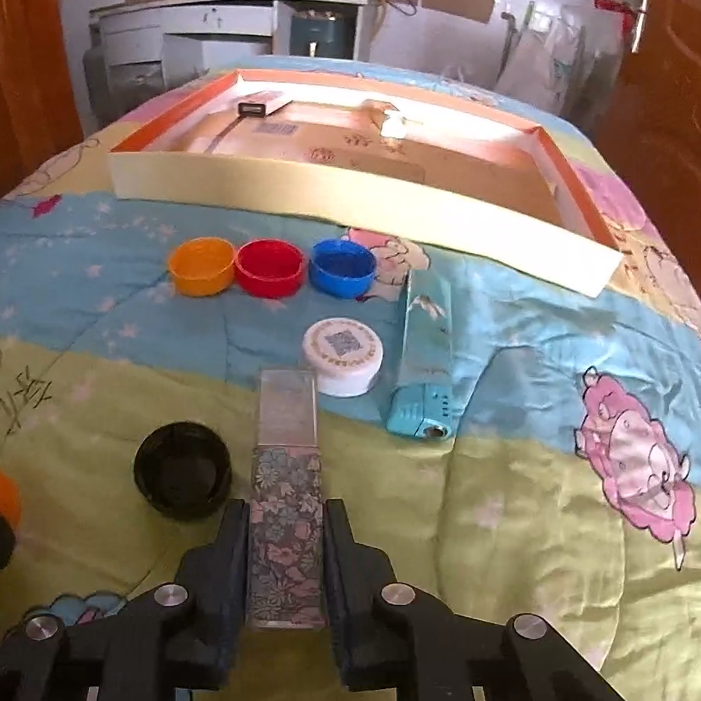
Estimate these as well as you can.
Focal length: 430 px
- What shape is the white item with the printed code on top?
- It is round, like a short, flat cylinder.
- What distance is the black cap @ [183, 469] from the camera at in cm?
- 12.9 cm
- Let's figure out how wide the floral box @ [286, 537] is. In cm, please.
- 2.0 cm
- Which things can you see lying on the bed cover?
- There are yellow, red, blue, black and white caps, a teal lighter-like object, a floral-patterned case and a large shallow open box.
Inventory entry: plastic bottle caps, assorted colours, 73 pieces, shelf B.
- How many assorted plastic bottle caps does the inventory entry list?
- 73 pieces
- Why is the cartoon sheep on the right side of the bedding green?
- The cartoon animal on the right is actually pink, not green.
